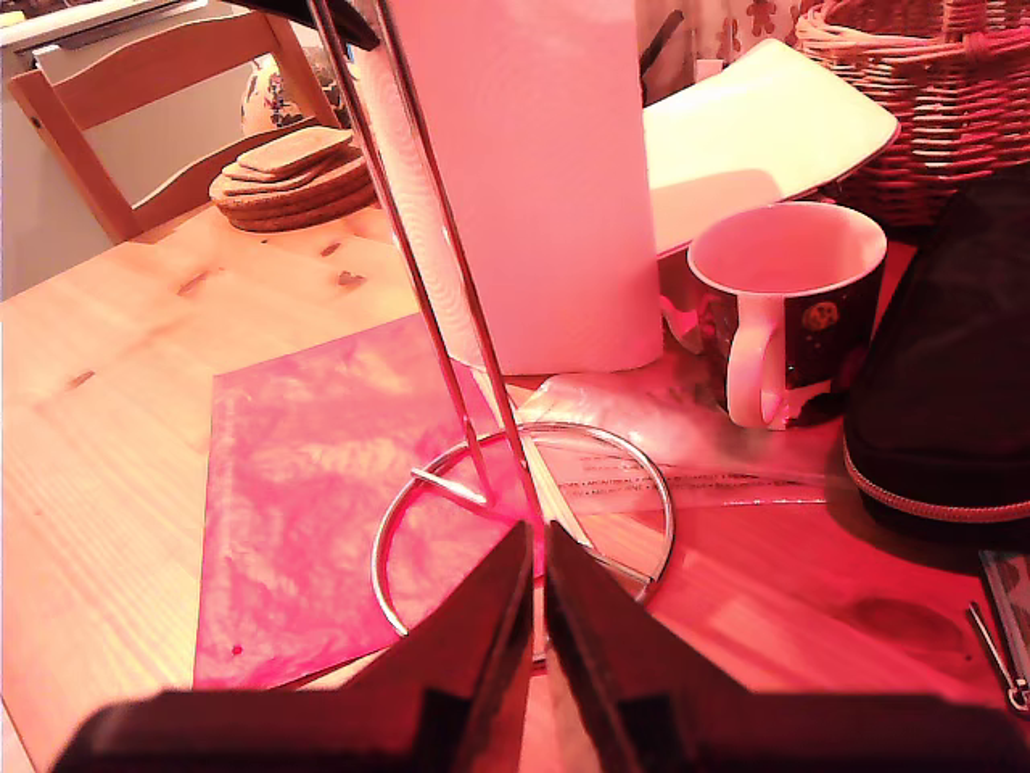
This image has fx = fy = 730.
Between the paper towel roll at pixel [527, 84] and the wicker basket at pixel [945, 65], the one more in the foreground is the paper towel roll.
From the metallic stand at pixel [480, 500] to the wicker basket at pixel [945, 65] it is 12.8 inches.
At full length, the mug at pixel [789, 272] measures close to 4.2 inches.
